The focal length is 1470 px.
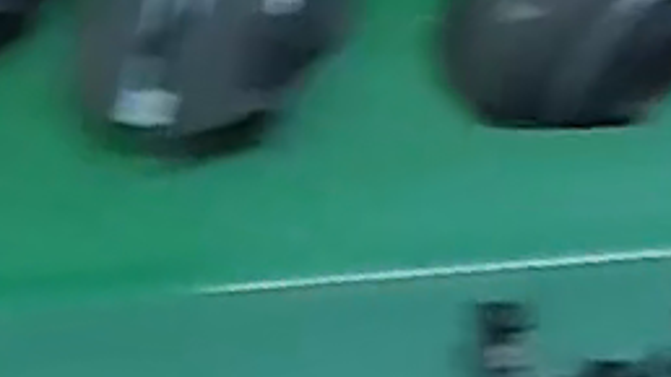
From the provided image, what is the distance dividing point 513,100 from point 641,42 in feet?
0.129

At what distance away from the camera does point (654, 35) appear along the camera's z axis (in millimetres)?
425

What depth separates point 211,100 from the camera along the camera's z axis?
16.30 inches

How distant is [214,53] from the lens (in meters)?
0.415

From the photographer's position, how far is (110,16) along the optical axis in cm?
42.3

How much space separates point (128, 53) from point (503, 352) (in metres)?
0.135

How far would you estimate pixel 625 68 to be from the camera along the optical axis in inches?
16.77

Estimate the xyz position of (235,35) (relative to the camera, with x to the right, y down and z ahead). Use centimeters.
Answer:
(-2.8, -4.3, 41.6)

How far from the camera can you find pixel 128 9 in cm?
42.2

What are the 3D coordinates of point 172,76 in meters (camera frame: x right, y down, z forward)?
(-0.046, -0.032, 0.413)

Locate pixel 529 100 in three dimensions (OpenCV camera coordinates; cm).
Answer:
(5.6, -2.6, 42.8)

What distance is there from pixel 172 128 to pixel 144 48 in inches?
1.01

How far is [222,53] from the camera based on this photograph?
1.360 ft

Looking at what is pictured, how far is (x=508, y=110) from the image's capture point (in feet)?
1.412

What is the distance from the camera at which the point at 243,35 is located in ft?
1.366
